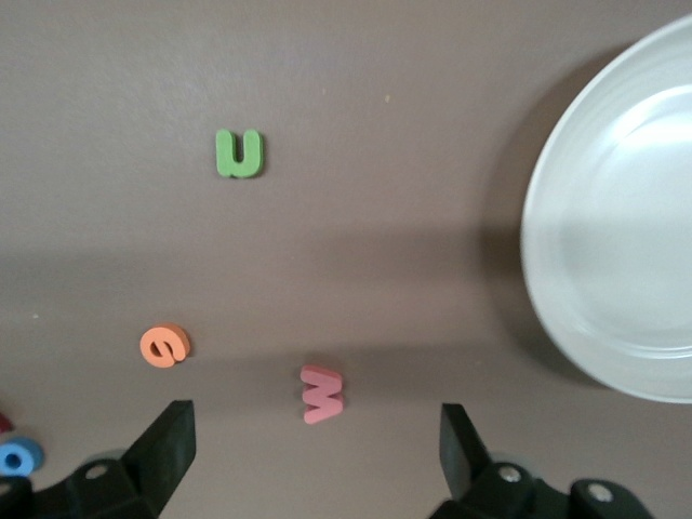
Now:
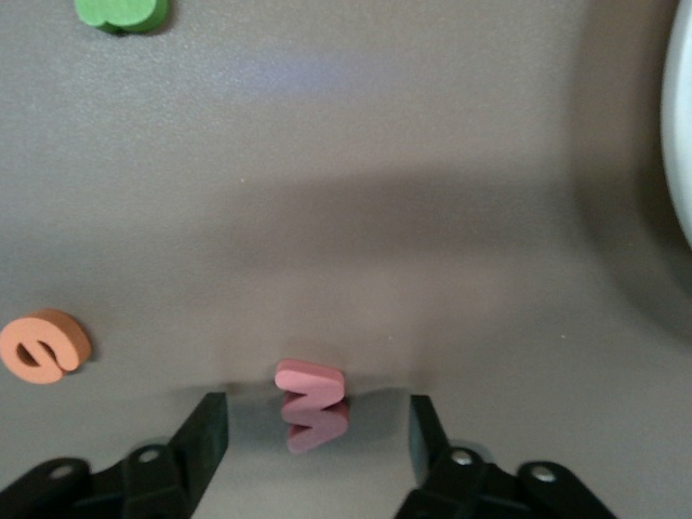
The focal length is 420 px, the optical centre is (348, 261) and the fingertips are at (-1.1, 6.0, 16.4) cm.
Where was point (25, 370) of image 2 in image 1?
[153, 358]
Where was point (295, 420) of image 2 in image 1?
[310, 402]
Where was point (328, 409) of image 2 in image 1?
[331, 396]
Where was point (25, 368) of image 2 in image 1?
[153, 357]
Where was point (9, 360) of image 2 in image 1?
[145, 352]
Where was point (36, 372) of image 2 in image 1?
[159, 360]
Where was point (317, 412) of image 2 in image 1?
[324, 398]
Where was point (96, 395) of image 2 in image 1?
[190, 377]
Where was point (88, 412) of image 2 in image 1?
[183, 388]
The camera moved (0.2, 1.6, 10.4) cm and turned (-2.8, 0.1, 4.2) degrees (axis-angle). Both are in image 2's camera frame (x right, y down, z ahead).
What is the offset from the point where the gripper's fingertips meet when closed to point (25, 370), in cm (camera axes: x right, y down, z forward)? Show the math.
Match in image 1: (153, 358)
Lens distortion: small
With the camera's turn undone = (153, 358) rotated by (2.8, -0.1, -4.2) degrees = (161, 351)
Disparity in x = 161 - 25 = 136 px
Pixels from centre = 161 - 348 = -187 px
Depth = (focal length * move right - pixels from centre * move ahead) / disparity = (420 * 0.2 - (-187) * 10.4) / 136 = (84 - (-1944.8)) / 136 = 2028.8 / 136 = 14.9 cm
Right of the camera = (x - centre x) * depth / focal length = (25 - 348) * 14.9 / 420 = -11.5 cm
Down from the camera = (y - centre y) * depth / focal length = (370 - 261) * 14.9 / 420 = 3.9 cm
Offset = (right, down, depth) - fingertips = (-11.5, 3.9, 14.9) - (-1.1, 6.0, 16.4) = (-10.4, -2.1, -1.5) cm
Would closing now pinch that exact spot? no
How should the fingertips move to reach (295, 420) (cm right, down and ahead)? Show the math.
Match in image 1: (310, 402)
Lens distortion: small
With the camera's turn undone = (310, 402) rotated by (2.8, -0.1, -4.2) degrees = (319, 382)
Disparity in y = 382 - 420 = -38 px
Pixels from centre = 382 - 261 = 121 px
Depth = (focal length * move down - pixels from centre * move ahead) / disparity = (420 * 1.6 - 121 * 10.4) / (-38) = (672 - 1258.4) / (-38) = -586.4 / (-38) = 15.4 cm
Right of the camera = (x - centre x) * depth / focal length = (295 - 348) * 15.4 / 420 = -1.9 cm
Down from the camera = (y - centre y) * depth / focal length = (420 - 261) * 15.4 / 420 = 5.8 cm
Offset = (right, down, depth) - fingertips = (-1.9, 5.8, 15.4) - (-1.1, 6.0, 16.4) = (-0.8, -0.2, -1.0) cm
Would closing now pinch that exact spot? yes
